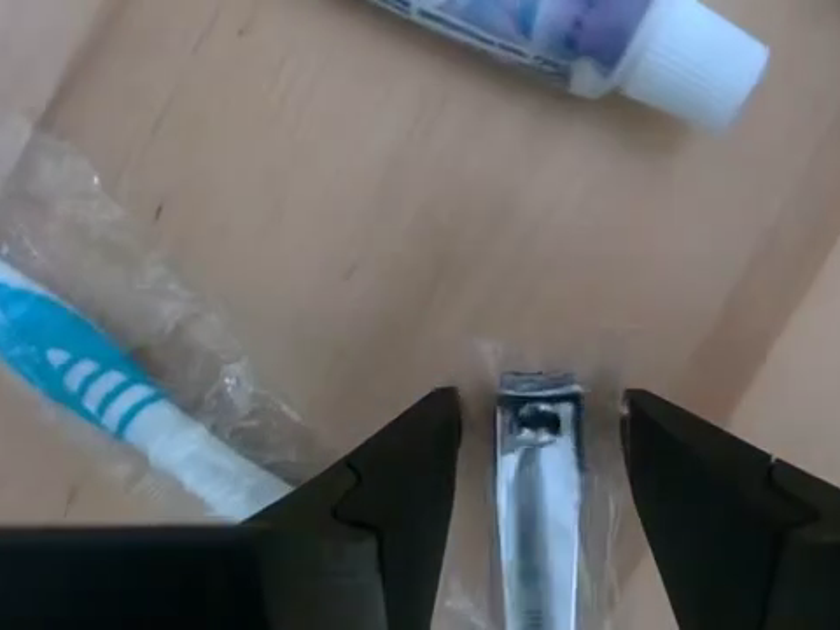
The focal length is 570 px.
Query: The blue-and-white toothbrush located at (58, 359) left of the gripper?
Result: yes
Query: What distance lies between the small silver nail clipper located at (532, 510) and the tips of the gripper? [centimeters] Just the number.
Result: 1.7
